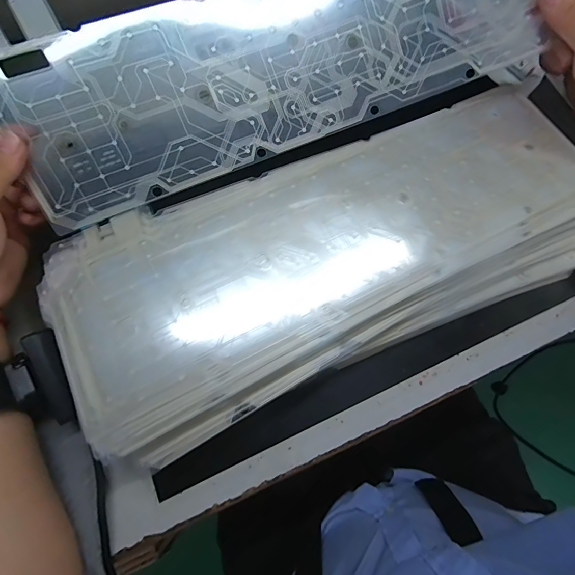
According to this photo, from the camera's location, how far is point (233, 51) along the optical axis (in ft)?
0.852

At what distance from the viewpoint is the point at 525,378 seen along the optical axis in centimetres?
123.8

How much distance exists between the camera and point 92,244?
0.278 meters

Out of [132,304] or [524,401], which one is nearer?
[132,304]

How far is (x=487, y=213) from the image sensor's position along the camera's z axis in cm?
27.0

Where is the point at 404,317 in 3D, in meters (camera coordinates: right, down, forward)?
(0.095, 0.023, 0.275)

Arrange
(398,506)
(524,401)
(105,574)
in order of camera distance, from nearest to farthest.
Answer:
(105,574) → (398,506) → (524,401)

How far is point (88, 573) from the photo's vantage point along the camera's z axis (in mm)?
272

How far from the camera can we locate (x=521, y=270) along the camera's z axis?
295 mm

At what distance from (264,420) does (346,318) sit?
0.114 meters

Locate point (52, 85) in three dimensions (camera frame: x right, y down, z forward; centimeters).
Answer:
(-16.2, -14.1, 24.7)

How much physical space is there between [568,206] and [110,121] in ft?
1.222

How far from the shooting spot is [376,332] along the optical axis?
272 mm

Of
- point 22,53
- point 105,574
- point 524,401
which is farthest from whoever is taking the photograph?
point 524,401

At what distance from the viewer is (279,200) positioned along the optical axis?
278mm

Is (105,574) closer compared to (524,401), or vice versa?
(105,574)

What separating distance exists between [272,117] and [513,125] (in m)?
0.220

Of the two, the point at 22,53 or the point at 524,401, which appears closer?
the point at 22,53

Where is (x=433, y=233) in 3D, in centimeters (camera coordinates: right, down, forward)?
(11.8, -4.4, 26.9)

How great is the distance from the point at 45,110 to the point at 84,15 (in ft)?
0.727

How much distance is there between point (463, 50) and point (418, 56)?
3.9 cm

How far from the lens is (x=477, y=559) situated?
0.254 m

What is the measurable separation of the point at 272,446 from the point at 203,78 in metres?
0.294
